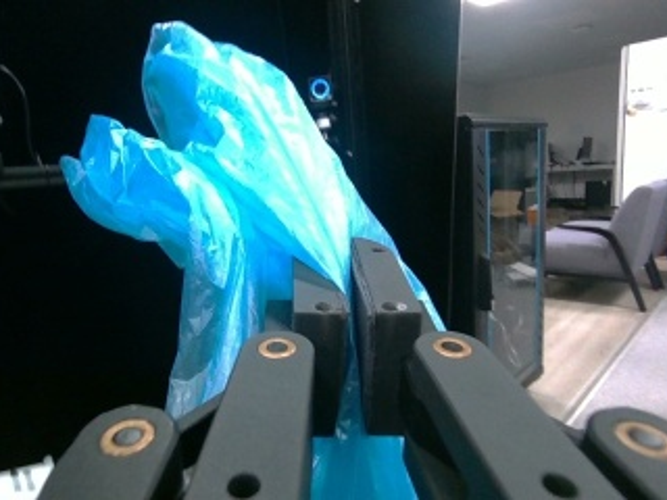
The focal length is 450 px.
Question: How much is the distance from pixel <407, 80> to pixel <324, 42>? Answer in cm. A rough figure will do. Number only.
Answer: 29

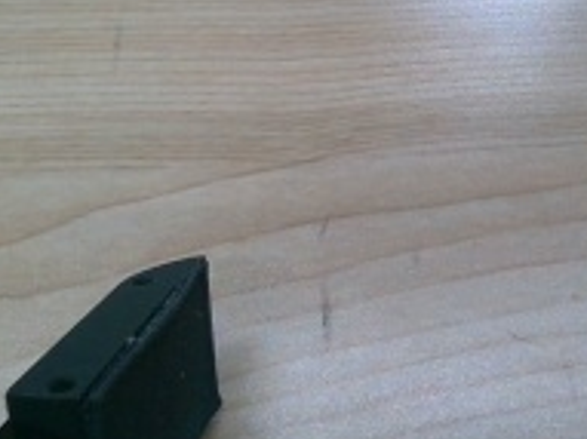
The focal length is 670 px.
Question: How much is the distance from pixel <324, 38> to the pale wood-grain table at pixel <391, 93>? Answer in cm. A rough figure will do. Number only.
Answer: 2

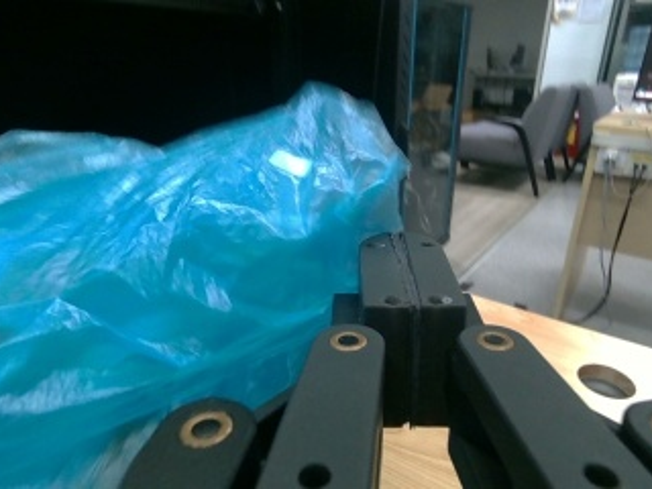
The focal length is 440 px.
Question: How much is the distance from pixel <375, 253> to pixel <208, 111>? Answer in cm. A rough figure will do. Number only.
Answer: 135

